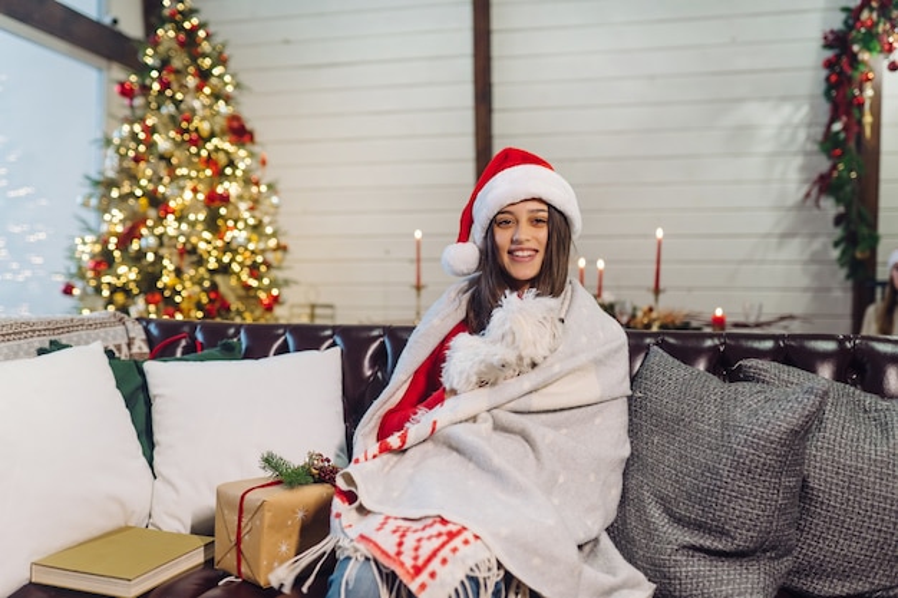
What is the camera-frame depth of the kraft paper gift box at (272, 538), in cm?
144.7
